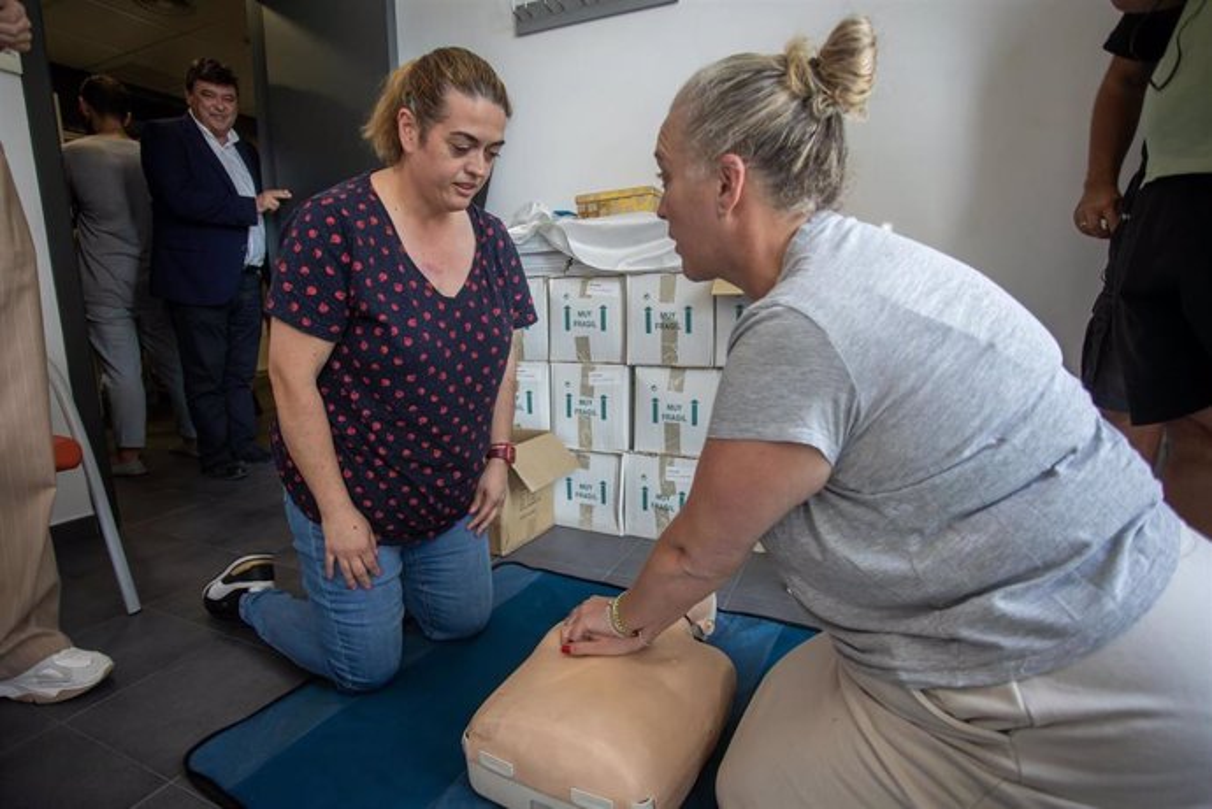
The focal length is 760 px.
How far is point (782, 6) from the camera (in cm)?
234.6
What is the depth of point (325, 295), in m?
1.432
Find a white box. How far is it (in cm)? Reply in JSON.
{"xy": [670, 320], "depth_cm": 228.0}
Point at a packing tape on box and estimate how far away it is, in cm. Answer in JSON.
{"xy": [670, 332], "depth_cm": 228.7}
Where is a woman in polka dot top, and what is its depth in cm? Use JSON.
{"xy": [392, 379], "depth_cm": 152.4}
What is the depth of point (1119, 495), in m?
1.024
